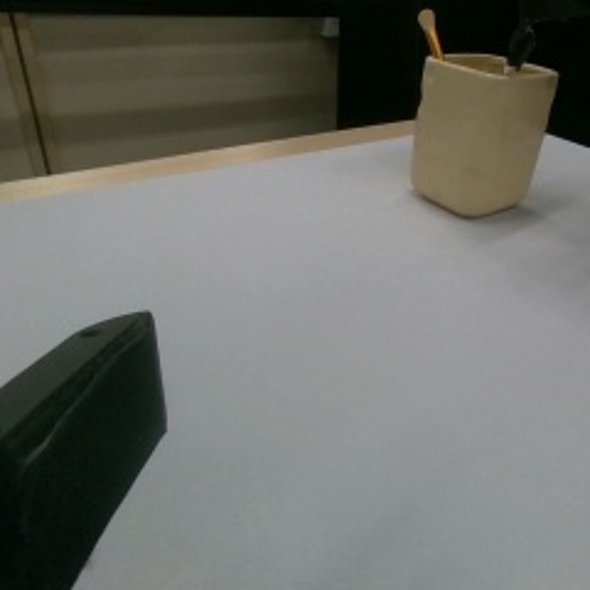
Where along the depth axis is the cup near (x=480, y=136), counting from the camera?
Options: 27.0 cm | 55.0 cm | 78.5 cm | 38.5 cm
38.5 cm
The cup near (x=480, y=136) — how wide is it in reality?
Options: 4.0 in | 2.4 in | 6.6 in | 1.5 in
4.0 in
